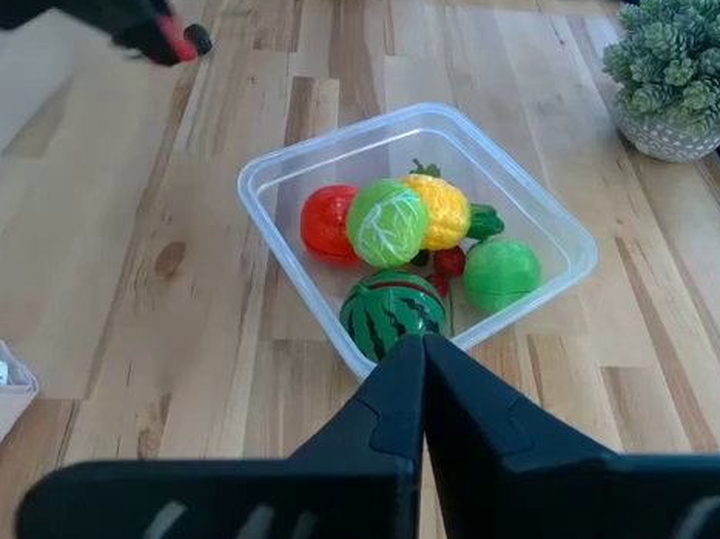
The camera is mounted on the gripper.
<question>The surface at [84, 359] or the surface at [491, 200], which one's closer?
[a] the surface at [84, 359]
[b] the surface at [491, 200]</question>
<answer>[a] the surface at [84, 359]</answer>
<question>Please compare the surface at [318, 325] and the surface at [158, 513] and say which is nearer to the camera.
[a] the surface at [158, 513]
[b] the surface at [318, 325]</question>
<answer>[a] the surface at [158, 513]</answer>
<question>So how far away from us is the surface at [111, 285] in this picture?
[a] 12.8 centimetres
[b] 21.0 centimetres
[c] 56.9 centimetres
[d] 34.6 centimetres</question>
<answer>[d] 34.6 centimetres</answer>
<question>What's the depth to the surface at [503, 194]?
[a] 145.8 centimetres
[b] 72.2 centimetres
[c] 17.7 centimetres
[d] 35.8 centimetres</question>
<answer>[d] 35.8 centimetres</answer>
<question>How far back from the lens is the surface at [612, 405]?
[a] 32.4 centimetres
[b] 62.0 centimetres
[c] 118.5 centimetres</question>
<answer>[a] 32.4 centimetres</answer>
